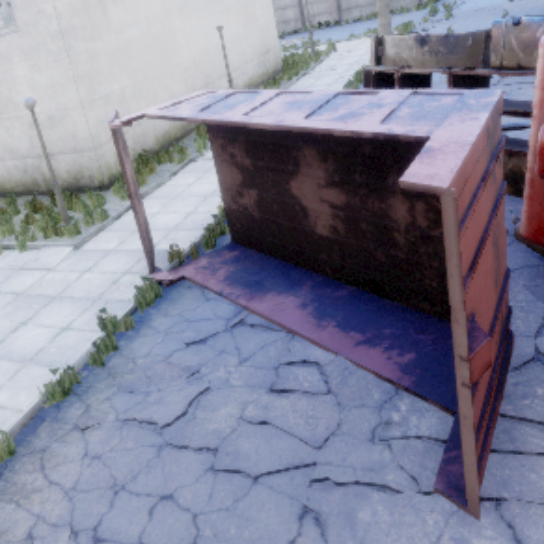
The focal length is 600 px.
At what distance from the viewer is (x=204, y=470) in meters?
6.74

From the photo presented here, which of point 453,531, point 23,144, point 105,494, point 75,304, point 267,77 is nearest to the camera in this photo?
point 453,531

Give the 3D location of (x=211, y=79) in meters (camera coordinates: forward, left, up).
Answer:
(22.91, 2.45, 7.66)

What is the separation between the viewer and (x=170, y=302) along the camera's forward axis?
10.2 meters

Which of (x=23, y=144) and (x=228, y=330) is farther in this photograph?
(x=23, y=144)

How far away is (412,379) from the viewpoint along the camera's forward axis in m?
7.46

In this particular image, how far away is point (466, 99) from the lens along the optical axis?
6408 millimetres

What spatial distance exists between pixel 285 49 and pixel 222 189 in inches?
1104

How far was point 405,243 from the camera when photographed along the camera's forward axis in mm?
8316

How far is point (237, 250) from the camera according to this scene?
11.4m

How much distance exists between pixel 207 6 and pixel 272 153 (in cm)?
1568

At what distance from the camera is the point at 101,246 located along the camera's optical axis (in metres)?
13.1

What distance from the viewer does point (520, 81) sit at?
19.1 meters

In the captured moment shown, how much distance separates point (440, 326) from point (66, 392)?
5093 millimetres

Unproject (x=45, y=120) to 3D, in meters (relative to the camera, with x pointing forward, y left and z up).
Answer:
(16.33, 6.66, 4.49)

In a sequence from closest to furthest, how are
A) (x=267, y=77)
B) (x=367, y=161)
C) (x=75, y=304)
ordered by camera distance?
(x=367, y=161) < (x=75, y=304) < (x=267, y=77)

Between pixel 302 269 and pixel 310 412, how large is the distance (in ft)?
11.3

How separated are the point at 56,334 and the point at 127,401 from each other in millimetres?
2628

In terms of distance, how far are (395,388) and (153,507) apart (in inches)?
123

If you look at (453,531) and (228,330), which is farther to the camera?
(228,330)

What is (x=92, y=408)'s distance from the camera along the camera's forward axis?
25.7 ft

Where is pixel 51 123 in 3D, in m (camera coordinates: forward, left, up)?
(16.33, 6.48, 4.37)

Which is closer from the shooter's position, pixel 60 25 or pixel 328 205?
pixel 328 205
